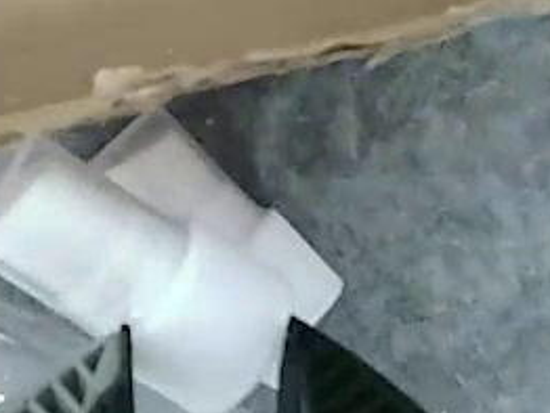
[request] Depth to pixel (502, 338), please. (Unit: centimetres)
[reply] 16.2
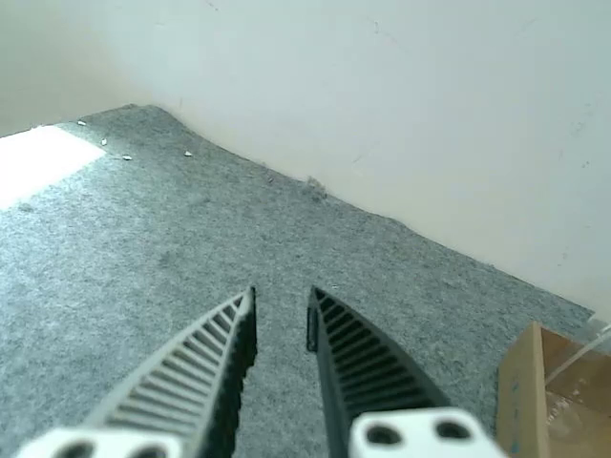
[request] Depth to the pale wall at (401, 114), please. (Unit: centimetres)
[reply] 44.8
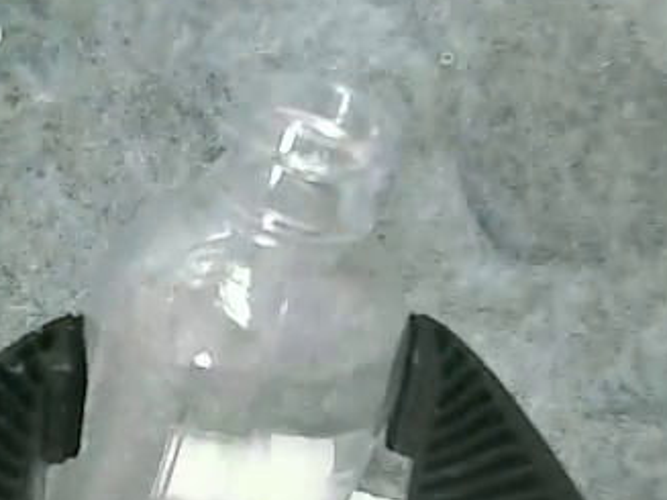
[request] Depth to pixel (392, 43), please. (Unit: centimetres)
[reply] 19.0
